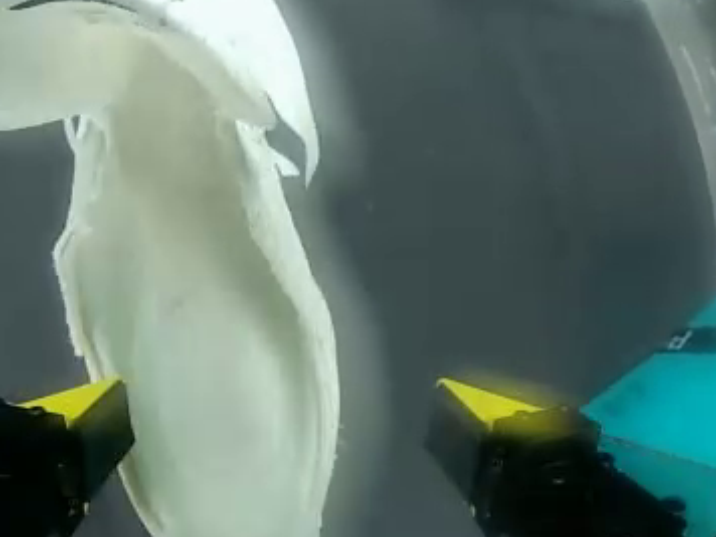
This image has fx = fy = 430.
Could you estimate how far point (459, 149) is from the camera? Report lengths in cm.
24.5 cm
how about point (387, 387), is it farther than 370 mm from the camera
no
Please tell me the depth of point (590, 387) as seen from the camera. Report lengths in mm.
277 mm
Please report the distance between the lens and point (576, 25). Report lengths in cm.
29.2 cm
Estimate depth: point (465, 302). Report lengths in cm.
24.3 cm
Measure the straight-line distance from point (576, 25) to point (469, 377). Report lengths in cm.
30.3 cm
